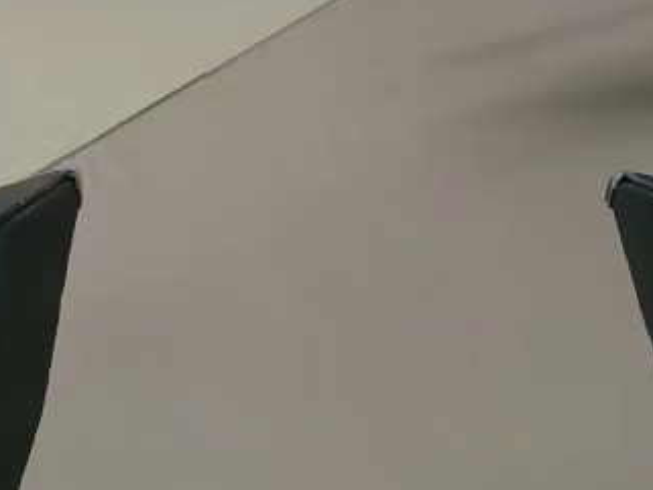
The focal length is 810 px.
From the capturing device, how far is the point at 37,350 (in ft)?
0.278

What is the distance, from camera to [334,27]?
18.91 inches

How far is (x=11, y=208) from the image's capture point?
7.9cm

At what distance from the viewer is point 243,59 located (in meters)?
0.452

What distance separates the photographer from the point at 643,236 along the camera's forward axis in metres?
0.101

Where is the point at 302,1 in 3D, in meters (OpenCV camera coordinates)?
(-0.016, -0.160, 0.512)

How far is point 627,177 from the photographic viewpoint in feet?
0.349

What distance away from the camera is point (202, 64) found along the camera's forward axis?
450 millimetres

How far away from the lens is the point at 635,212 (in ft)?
0.339

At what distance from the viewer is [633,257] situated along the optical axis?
4.12 inches
